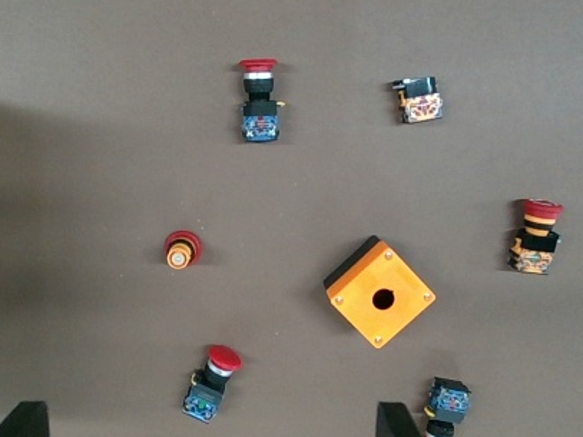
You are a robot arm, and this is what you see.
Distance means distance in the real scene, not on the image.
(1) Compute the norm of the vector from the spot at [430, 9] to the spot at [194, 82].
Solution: about 244 mm
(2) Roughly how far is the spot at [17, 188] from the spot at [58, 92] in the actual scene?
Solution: about 108 mm
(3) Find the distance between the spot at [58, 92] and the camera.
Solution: about 543 mm
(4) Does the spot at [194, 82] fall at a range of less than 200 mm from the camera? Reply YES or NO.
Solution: NO
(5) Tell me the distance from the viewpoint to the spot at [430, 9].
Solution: about 558 mm
